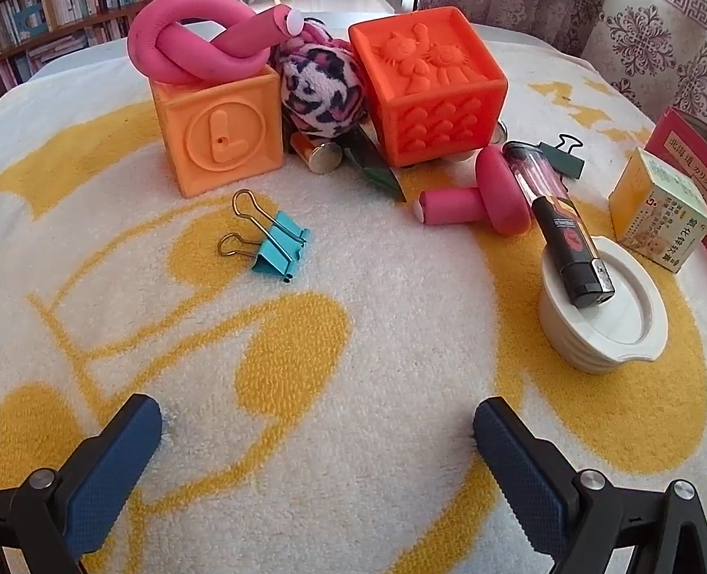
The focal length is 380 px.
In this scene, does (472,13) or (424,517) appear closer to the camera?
(424,517)

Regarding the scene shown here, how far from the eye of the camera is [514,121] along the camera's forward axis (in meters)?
0.242

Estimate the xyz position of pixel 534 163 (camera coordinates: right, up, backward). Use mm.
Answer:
(82, 54, -148)

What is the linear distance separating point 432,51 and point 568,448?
158mm

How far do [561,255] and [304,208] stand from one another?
109mm

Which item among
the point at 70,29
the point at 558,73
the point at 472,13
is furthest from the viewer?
the point at 70,29

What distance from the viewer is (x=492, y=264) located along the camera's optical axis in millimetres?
155

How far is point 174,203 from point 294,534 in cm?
14.8

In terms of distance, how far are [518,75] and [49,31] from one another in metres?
1.512

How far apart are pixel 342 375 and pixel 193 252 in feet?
0.259

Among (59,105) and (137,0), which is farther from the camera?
(137,0)

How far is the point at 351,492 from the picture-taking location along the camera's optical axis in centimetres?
9.7

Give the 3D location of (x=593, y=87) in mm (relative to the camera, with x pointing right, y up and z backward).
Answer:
(297, 239, -341)

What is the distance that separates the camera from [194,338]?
12.1 centimetres

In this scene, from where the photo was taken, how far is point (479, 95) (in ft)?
0.421

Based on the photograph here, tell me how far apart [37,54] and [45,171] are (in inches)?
56.42

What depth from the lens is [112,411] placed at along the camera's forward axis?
0.331ft

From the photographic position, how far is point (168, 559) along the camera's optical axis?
0.252ft

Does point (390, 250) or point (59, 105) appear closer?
point (390, 250)

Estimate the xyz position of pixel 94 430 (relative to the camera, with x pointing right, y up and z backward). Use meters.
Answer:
(-0.084, -0.048, -0.096)

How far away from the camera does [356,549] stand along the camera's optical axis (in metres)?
0.087

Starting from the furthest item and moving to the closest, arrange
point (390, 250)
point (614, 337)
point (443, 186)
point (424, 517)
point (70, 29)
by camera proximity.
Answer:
1. point (70, 29)
2. point (443, 186)
3. point (390, 250)
4. point (614, 337)
5. point (424, 517)

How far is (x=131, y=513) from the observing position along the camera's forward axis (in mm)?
83
